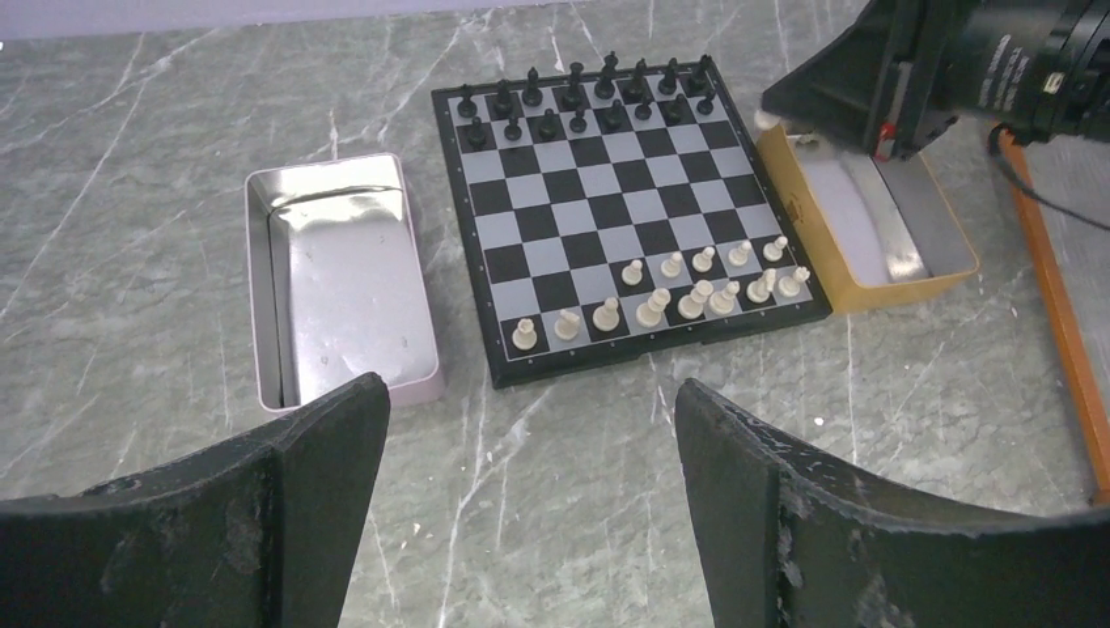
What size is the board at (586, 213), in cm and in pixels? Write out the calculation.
Actual span ≈ 28.0 cm
Endpoints: (462, 240), (767, 175)
Apparent span = √((767 − 462)² + (240 − 175)²) = 312 px
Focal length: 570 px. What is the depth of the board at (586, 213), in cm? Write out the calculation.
Distance = focal length × actual span ÷ apparent span = 570 × 28.0 ÷ 312 = 51.2 cm
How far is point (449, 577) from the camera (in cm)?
36.9
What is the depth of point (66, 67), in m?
0.51
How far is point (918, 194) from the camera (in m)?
0.50
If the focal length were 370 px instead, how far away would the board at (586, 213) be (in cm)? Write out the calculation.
Distance = focal length × actual span ÷ apparent span = 370 × 28.0 ÷ 312 = 33.2 cm
